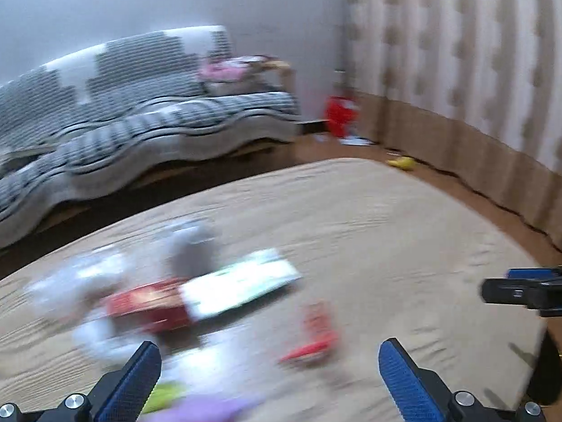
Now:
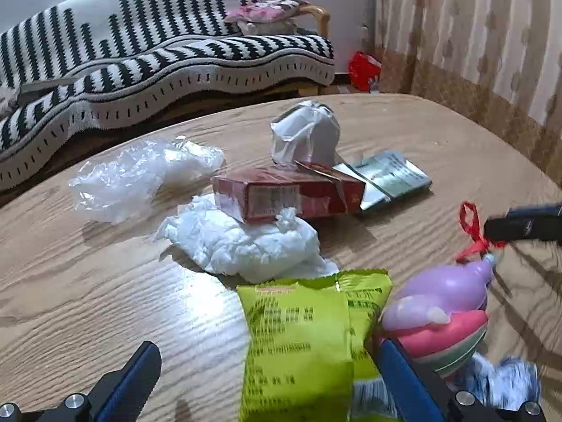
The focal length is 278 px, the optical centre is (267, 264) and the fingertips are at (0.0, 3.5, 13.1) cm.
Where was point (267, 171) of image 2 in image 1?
[132, 297]
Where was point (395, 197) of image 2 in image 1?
[246, 302]
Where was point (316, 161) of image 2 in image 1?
[180, 277]
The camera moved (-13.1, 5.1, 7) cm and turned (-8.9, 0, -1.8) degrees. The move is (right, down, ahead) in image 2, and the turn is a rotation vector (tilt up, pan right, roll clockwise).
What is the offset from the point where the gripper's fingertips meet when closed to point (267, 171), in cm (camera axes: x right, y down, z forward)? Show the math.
In image 1: (132, 297)
Lens distortion: too large to triangulate
Estimated depth ≈ 18.3 cm
Right of the camera ≈ 0.0 cm
Down from the camera ≈ -6.4 cm
From the fingertips = (right, down, depth) − fingertips = (0.0, -6.4, 18.3) − (0.0, 3.5, 13.1) = (0.0, -9.9, 5.2) cm
Between the fingers? no
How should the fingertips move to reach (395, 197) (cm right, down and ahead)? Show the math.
In image 1: (246, 302)
Lens distortion: too large to triangulate
Estimated depth ≈ 20.4 cm
Right of the camera ≈ 10.4 cm
Down from the camera ≈ -5.4 cm
From the fingertips = (right, down, depth) − fingertips = (10.4, -5.4, 20.4) − (0.0, 3.5, 13.1) = (10.4, -8.9, 7.3) cm
Between the fingers? no
